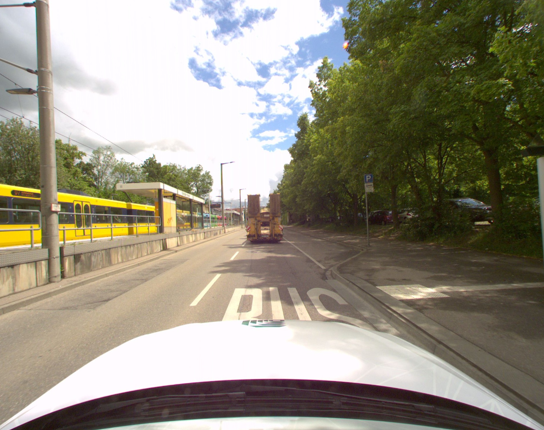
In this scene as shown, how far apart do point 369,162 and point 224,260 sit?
9624 millimetres

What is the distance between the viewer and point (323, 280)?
7.05 metres

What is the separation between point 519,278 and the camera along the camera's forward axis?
5.54 m

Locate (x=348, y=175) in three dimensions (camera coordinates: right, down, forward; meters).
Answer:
(4.75, -2.46, 16.76)

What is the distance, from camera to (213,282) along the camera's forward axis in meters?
6.78

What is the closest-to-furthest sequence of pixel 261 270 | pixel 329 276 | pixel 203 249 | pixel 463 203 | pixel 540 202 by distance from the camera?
pixel 540 202 < pixel 329 276 < pixel 261 270 < pixel 203 249 < pixel 463 203

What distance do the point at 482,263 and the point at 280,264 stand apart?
576 cm

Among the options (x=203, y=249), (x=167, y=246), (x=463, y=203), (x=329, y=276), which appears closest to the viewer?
(x=329, y=276)

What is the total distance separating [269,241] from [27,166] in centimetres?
2077

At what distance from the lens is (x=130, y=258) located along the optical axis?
9933mm

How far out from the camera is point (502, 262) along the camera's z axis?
7380 mm

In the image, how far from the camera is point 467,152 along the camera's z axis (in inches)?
614

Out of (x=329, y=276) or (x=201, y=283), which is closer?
(x=201, y=283)

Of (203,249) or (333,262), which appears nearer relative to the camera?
(333,262)

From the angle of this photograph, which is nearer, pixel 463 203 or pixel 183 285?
pixel 183 285

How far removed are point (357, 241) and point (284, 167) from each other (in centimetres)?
2607

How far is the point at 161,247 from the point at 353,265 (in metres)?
9.54

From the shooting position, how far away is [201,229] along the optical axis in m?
22.6

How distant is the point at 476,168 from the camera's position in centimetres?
1542

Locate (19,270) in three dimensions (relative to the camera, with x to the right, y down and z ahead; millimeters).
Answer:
(-5421, 1171, 5310)

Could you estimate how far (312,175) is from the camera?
60.1 feet

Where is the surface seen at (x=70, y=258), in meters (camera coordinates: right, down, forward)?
(-5.46, 1.17, 6.79)

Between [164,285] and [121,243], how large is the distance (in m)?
4.06
